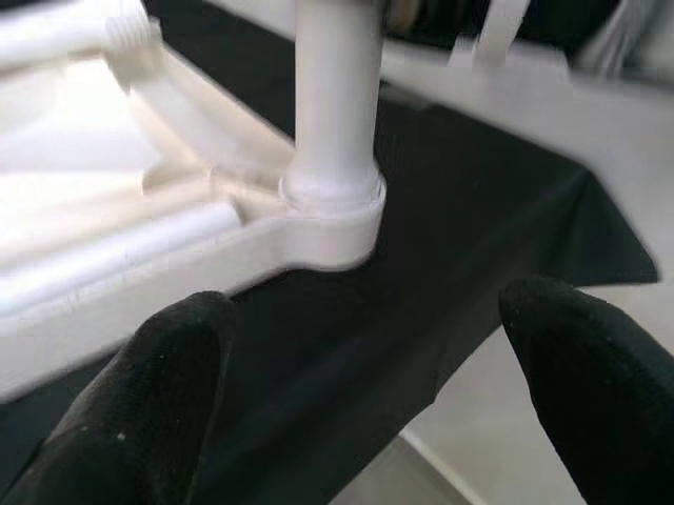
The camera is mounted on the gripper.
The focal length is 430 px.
- I want to know how far point (344,310) is from the camera. In cm, please. Tell me briefly.
- Approximately 22.1 centimetres.
- I want to know how far point (523,360) is from the camera. In cm, please. Tell me briefly.
- Approximately 9.1 centimetres.
- I want to know how far point (548,307) is from the camera. In cm, please. Tell me briefly.
- Approximately 8.4 centimetres.
